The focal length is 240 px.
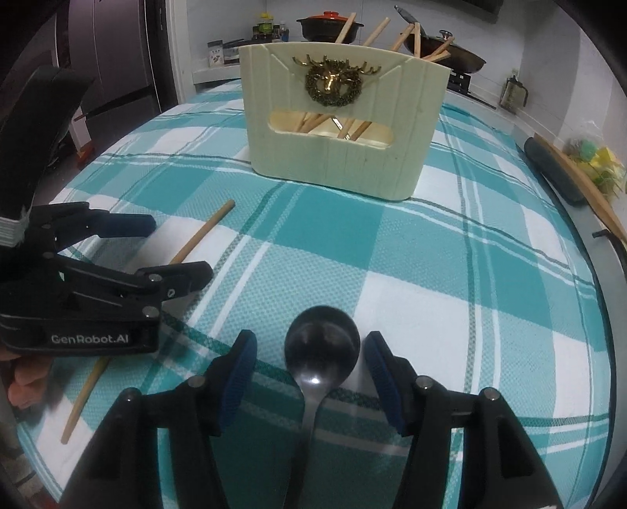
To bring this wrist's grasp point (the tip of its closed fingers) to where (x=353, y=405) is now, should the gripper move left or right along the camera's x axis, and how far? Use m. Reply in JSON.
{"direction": "right", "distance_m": 0.021}

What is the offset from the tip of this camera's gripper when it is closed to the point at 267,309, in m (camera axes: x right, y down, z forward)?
(-0.025, -0.015, 0.004)

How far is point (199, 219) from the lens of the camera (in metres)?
0.17

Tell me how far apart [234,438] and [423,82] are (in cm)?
23.0

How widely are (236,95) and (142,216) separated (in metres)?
0.44

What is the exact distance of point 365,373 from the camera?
0.371 ft

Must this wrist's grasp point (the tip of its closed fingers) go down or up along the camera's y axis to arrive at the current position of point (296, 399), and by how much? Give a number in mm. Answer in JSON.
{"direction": "down", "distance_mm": 26}

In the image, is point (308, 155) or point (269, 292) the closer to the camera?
point (269, 292)

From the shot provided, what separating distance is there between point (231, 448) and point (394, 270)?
141 mm

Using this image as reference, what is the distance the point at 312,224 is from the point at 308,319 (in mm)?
87

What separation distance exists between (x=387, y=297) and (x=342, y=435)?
0.08 meters

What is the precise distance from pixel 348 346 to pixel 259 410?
5.4 cm

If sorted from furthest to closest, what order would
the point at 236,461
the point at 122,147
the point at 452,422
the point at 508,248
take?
the point at 122,147
the point at 508,248
the point at 236,461
the point at 452,422

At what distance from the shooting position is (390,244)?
0.538 ft

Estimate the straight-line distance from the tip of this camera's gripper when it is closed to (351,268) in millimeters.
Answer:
51

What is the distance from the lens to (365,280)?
147mm

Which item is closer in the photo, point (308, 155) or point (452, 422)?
point (452, 422)

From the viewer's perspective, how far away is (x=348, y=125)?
15.2 cm

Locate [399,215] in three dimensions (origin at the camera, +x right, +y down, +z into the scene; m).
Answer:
(0.073, -0.045, 0.181)

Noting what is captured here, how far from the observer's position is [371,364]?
0.11 metres

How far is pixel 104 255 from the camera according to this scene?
6.00 inches

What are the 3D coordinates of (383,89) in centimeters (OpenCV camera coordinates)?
(4.8, -11.8, 11.9)

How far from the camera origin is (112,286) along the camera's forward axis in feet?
0.27

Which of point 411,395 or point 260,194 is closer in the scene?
point 411,395

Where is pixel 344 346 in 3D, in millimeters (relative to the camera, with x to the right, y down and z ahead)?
(15, 33, 102)

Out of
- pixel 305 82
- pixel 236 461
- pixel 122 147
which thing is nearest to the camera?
pixel 236 461

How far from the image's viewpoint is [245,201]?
18.6 cm
